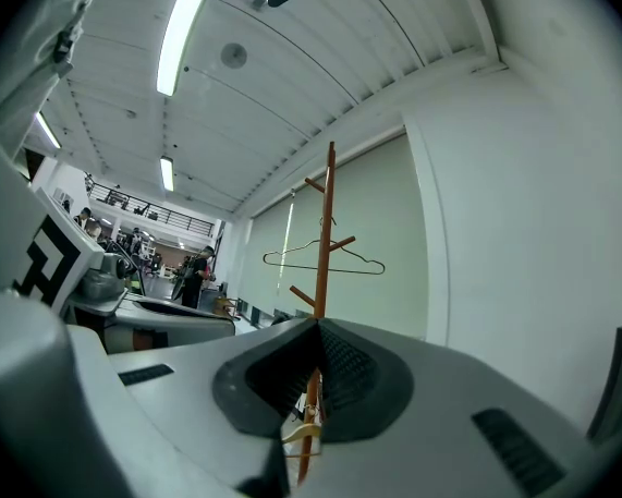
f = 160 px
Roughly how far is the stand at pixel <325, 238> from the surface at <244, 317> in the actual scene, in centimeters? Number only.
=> 321.3
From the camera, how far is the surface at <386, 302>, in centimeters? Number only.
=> 104.7
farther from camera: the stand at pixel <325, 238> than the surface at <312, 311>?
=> No
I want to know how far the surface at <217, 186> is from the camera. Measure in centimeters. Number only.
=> 321.2
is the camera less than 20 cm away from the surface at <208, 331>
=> Yes
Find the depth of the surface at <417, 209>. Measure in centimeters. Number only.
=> 101.4
